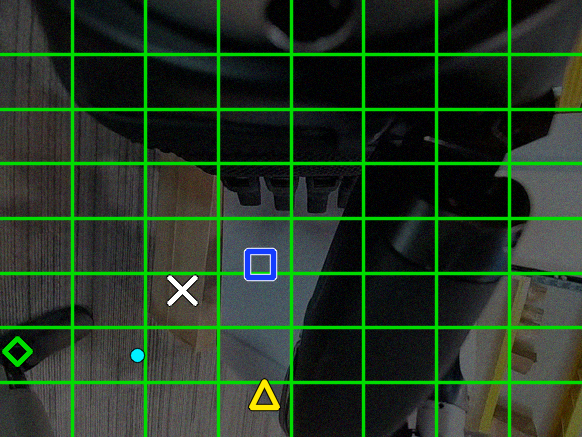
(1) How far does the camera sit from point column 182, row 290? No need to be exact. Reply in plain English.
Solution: Relative to the camera, point column 182, row 290 sits at a depth of 49 centimetres.
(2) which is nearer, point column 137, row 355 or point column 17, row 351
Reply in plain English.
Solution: Point column 137, row 355 and point column 17, row 351 differ in depth, and the closer of them is point column 17, row 351.
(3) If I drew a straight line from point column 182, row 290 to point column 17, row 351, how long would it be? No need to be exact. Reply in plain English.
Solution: Measured in 3D, the distance from point column 182, row 290 to point column 17, row 351 is 24 centimetres.
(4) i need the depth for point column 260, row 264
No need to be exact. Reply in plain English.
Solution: From where the picture was taken, point column 260, row 264 is about 38 centimetres away.
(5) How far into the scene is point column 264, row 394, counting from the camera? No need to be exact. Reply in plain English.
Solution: The distance between the lens and point column 264, row 394 is 39 centimetres.
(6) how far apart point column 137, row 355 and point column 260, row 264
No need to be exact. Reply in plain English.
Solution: Point column 137, row 355 and point column 260, row 264 are 40 centimetres apart.
